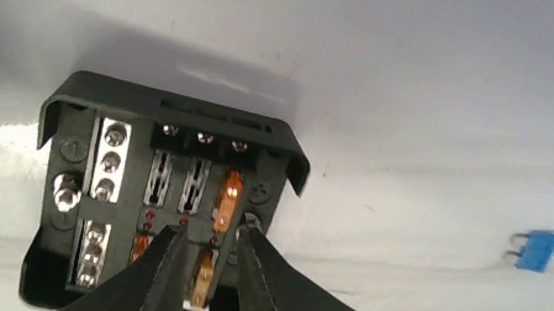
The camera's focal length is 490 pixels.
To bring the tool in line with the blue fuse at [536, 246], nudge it right.
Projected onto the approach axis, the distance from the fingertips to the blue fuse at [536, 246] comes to 3.3 centimeters.
